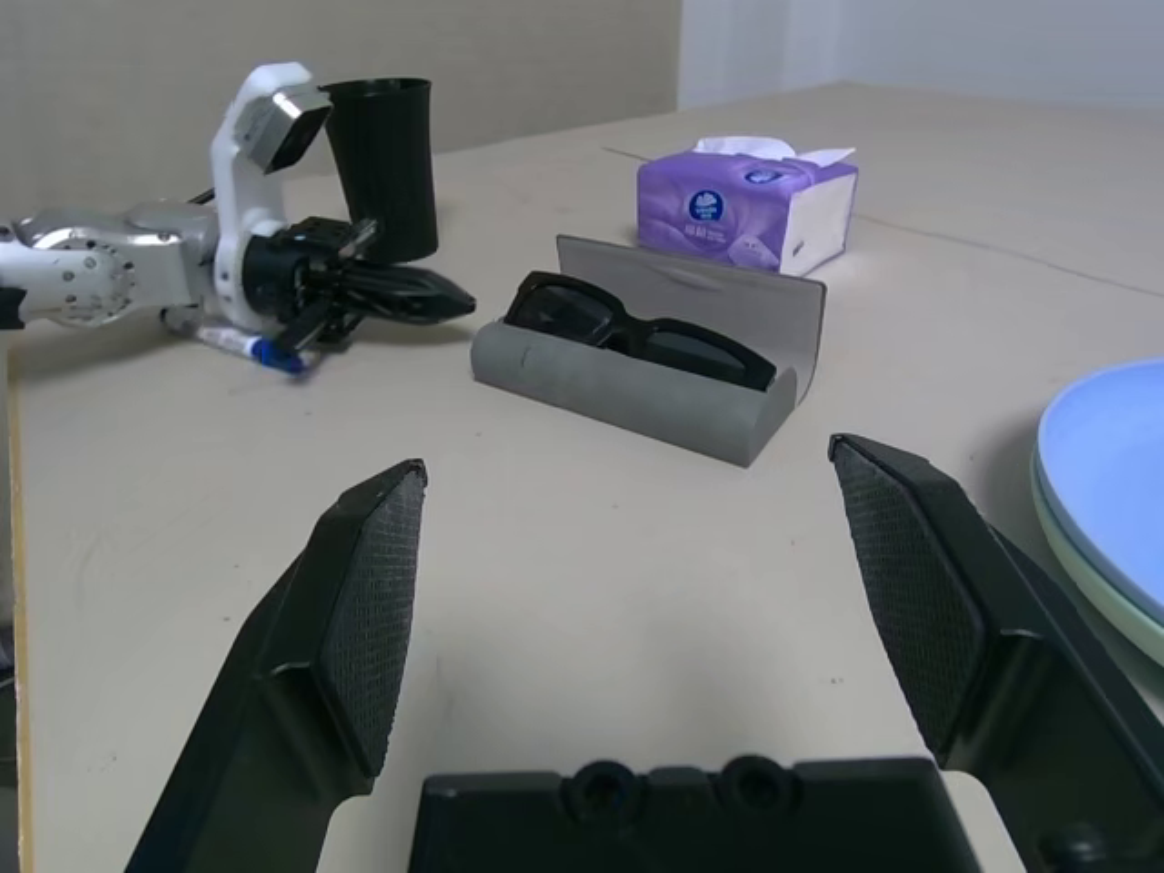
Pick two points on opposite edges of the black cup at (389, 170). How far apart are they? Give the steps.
Real size ≈ 6.4 cm
Endpoints: (339, 173), (430, 169)
Apparent size = √((430 - 339)² + (173 - 169)²) = 91 px
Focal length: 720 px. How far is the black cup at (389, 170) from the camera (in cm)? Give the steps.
Depth = focal length × real size / apparent size = 720 × 6.4 / 91 = 50.6 cm
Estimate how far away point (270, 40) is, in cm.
99.9
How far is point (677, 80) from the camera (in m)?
1.392
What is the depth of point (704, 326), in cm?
37.4
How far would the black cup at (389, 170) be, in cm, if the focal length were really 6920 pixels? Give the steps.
Depth = focal length × real size / apparent size = 6920 × 6.4 / 91 = 486.7 cm
